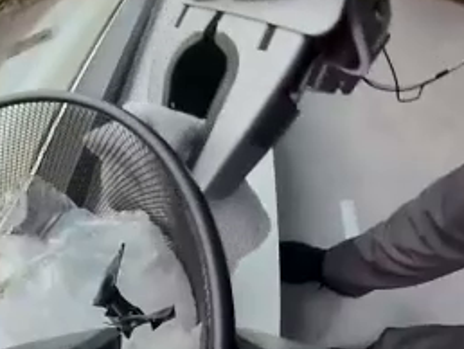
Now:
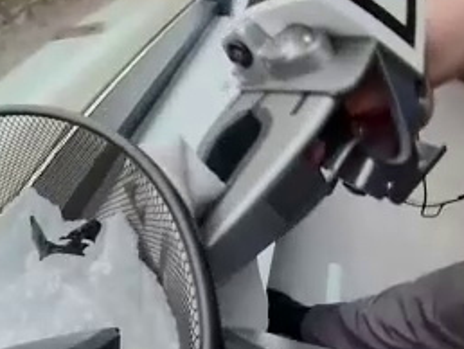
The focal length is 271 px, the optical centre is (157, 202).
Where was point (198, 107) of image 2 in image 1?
hidden
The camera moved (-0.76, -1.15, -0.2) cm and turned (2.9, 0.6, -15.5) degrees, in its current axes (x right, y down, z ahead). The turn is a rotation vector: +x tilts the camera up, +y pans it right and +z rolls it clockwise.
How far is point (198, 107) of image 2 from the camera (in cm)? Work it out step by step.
In image 1: hidden, so can't triangulate
Depth ≈ 53.6 cm
